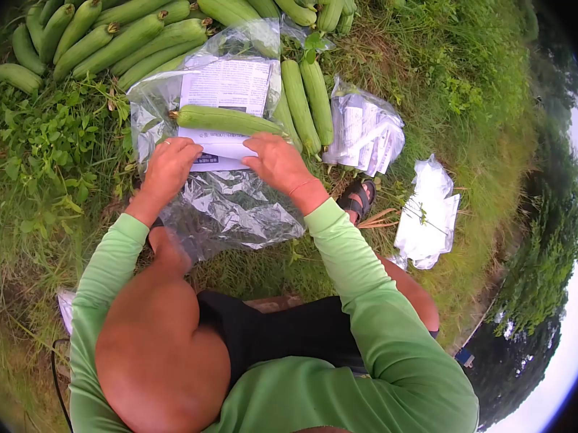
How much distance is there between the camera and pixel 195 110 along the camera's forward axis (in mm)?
387

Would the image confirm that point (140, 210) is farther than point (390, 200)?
No

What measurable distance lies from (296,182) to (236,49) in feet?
1.102

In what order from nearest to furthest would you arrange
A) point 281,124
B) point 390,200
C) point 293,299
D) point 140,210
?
1. point 140,210
2. point 281,124
3. point 293,299
4. point 390,200

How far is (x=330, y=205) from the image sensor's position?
0.375m

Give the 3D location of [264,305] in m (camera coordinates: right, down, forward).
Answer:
(-0.061, 0.229, 0.541)

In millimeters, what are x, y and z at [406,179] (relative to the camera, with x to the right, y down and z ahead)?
(429, -137, 721)

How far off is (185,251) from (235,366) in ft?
1.081

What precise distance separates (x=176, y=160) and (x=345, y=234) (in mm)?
306

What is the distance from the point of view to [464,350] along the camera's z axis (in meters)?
1.875

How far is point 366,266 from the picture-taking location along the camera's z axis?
33.0cm

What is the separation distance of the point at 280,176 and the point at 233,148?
0.180 metres

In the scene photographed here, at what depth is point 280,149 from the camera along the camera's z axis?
37.1 cm

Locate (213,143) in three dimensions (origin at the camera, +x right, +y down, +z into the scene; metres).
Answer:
(-0.169, -0.166, 0.464)

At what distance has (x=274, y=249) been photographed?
2.085 feet

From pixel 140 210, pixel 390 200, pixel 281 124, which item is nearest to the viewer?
pixel 140 210

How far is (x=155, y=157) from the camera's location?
0.342 meters

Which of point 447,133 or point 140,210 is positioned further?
point 447,133

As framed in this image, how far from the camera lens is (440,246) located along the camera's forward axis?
3.233 feet

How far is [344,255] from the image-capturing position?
343mm

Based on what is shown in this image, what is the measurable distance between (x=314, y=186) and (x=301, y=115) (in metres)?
0.242

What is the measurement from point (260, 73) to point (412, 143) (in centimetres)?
55.3
